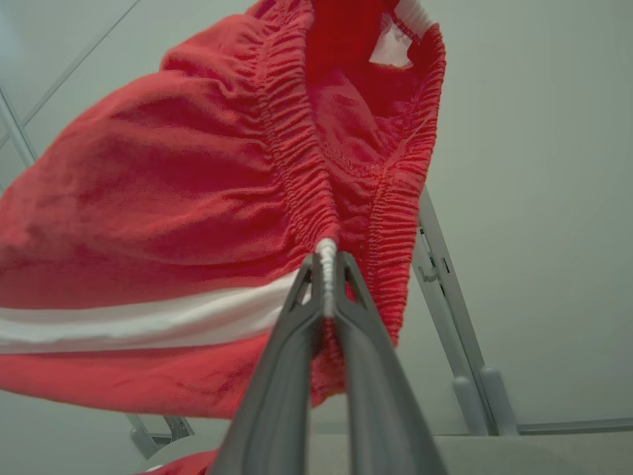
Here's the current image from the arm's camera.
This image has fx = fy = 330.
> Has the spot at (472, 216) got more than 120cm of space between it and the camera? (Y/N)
N.
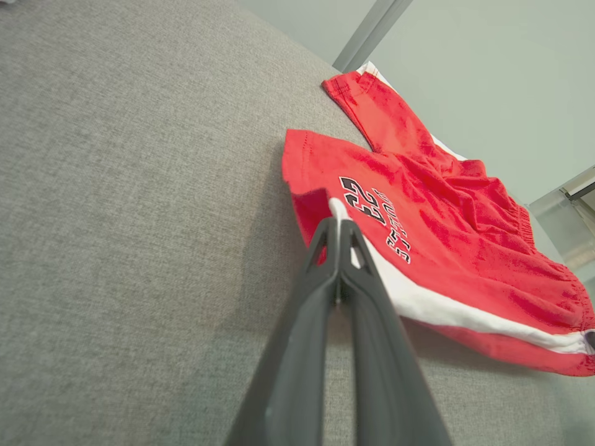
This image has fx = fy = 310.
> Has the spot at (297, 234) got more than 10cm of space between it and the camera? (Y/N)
Y.
